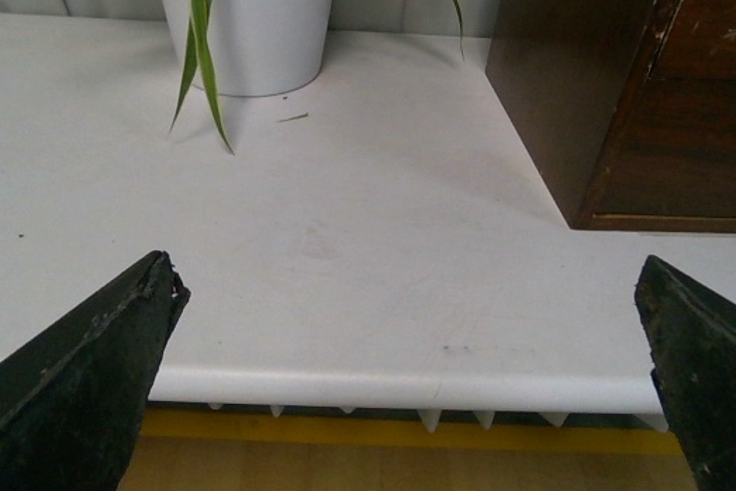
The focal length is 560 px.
The Euclidean distance from the gripper fingertips to the drawer @ <708, 45> is 303 millimeters.
